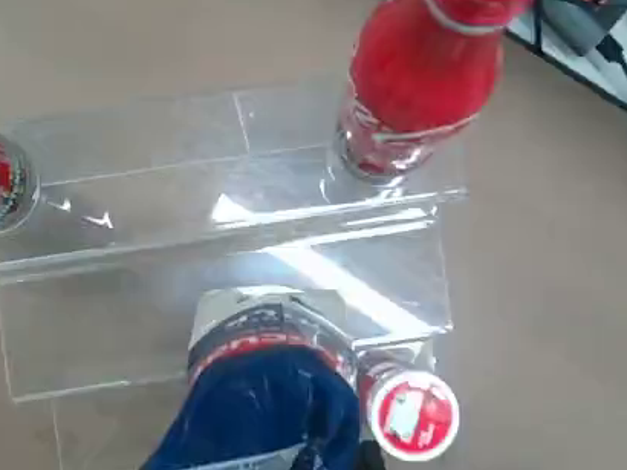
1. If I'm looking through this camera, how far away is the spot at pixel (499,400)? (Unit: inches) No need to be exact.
The distance between the lens and the spot at pixel (499,400) is 18in.
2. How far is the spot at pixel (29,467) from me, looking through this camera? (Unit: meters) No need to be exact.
The spot at pixel (29,467) is at a depth of 0.45m.
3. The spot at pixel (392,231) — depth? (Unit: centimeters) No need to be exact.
Relative to the camera, the spot at pixel (392,231) sits at a depth of 38cm.
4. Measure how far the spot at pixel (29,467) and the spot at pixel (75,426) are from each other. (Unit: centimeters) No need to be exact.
The Euclidean distance from the spot at pixel (29,467) to the spot at pixel (75,426) measures 5cm.
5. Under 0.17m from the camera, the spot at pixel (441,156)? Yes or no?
No.
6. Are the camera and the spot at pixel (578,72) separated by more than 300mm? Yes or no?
Yes.
